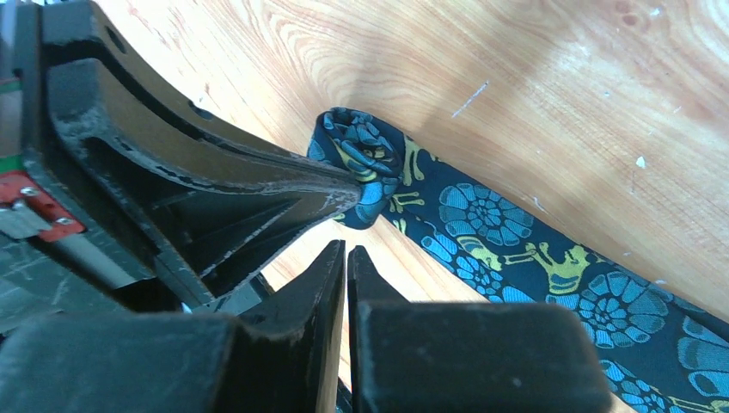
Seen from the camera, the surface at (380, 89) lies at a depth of 0.195 m.
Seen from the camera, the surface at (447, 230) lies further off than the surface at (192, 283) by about 0.053 m.
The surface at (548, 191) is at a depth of 0.158 m.
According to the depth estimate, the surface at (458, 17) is 0.162 m from the camera.
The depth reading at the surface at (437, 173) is 0.176 m.
